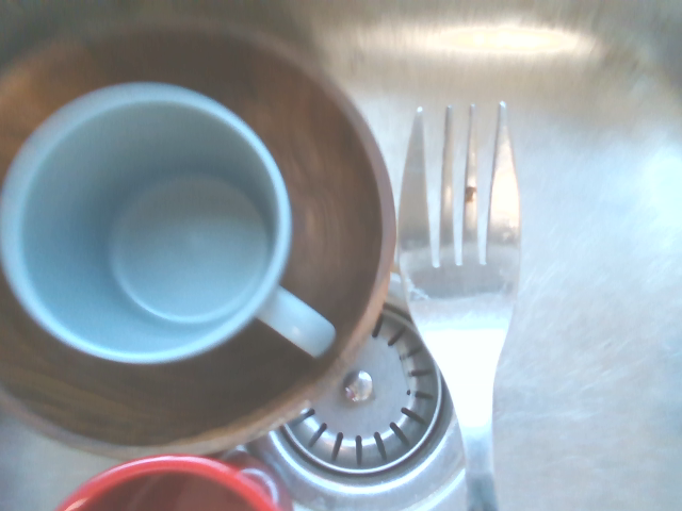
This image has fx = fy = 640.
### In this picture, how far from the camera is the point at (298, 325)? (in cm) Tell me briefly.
About 21.6 cm from the camera.

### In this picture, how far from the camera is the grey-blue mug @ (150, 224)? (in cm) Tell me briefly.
About 26.8 cm from the camera.

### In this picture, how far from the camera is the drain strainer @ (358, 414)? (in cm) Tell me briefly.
About 31.3 cm from the camera.

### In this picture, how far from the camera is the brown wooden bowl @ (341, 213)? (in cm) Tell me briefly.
About 27.9 cm from the camera.

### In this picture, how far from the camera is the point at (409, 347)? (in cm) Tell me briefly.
About 31.8 cm from the camera.

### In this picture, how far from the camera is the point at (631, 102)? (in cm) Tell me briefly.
About 32.5 cm from the camera.

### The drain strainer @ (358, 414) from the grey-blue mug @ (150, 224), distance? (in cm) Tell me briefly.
It comes to 13.3 cm.

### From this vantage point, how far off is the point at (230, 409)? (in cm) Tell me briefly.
That's 25.7 cm.

